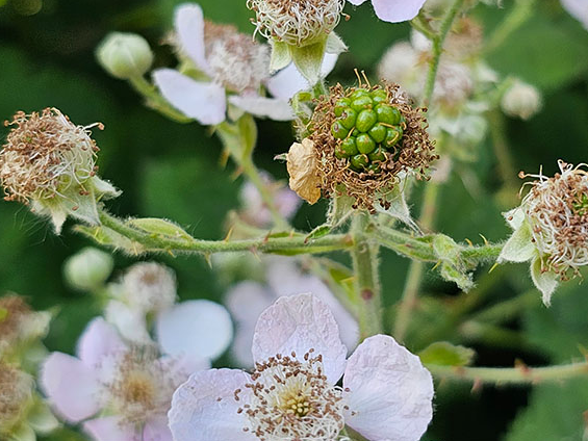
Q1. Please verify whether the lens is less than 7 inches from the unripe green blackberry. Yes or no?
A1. Yes

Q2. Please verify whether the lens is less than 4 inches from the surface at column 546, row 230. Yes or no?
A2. No

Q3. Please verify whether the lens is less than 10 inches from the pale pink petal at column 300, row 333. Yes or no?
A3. Yes

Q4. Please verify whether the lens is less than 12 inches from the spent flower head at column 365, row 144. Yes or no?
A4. Yes

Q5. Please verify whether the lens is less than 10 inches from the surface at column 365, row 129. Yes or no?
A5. Yes

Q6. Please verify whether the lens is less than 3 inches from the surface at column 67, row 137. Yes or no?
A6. No

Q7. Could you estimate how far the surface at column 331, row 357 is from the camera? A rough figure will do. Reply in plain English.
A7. The camera is separated from the surface at column 331, row 357 by 5 inches.

